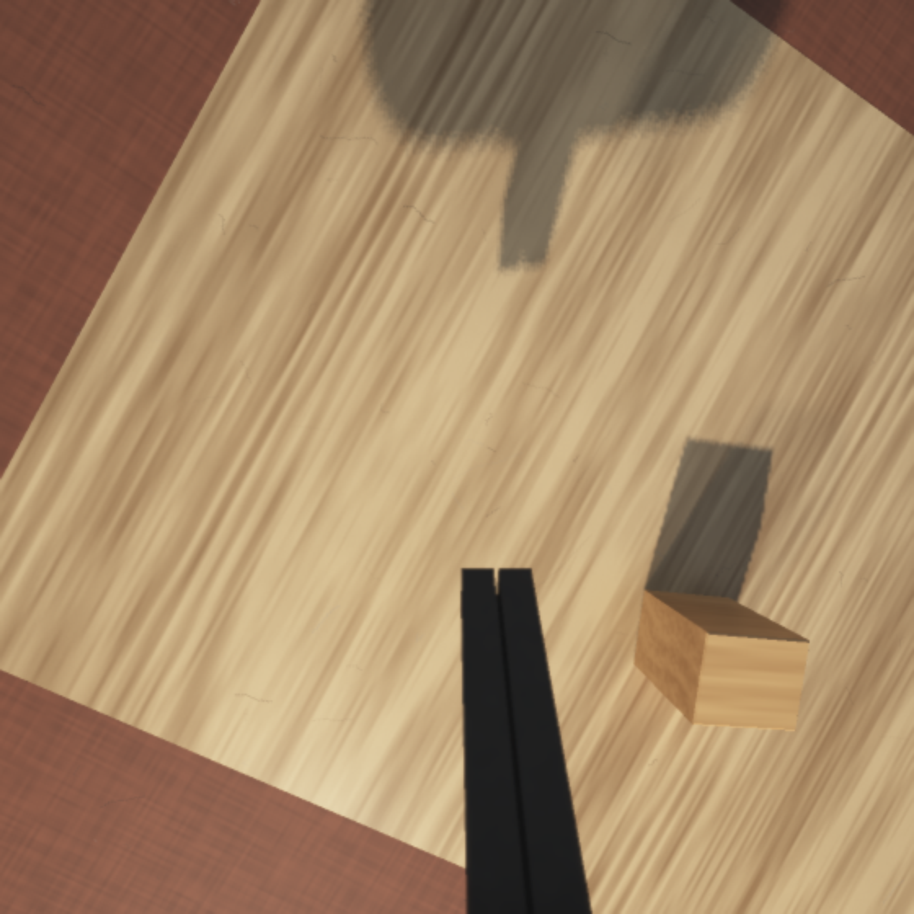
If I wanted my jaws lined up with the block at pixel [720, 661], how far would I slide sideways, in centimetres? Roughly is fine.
right by 7 centimetres
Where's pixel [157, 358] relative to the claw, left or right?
left
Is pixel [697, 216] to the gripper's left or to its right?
right
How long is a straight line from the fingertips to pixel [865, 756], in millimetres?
216 millimetres
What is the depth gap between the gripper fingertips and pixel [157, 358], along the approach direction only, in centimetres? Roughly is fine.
8 centimetres
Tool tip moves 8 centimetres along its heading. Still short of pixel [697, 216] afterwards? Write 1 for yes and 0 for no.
1
